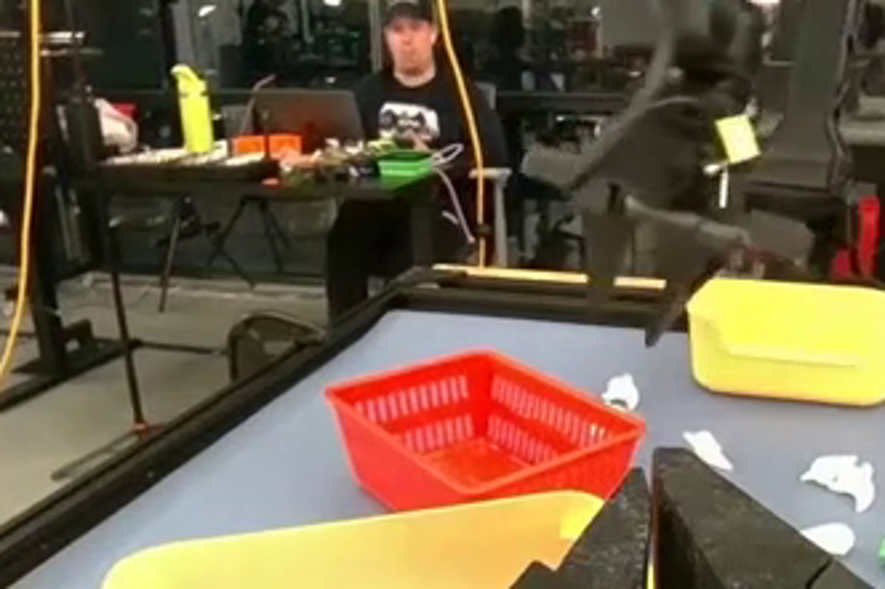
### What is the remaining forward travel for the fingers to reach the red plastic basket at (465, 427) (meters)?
0.392 meters

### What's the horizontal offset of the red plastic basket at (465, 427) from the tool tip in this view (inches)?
2.4 inches to the left

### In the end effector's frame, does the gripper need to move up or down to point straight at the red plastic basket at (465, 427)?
down

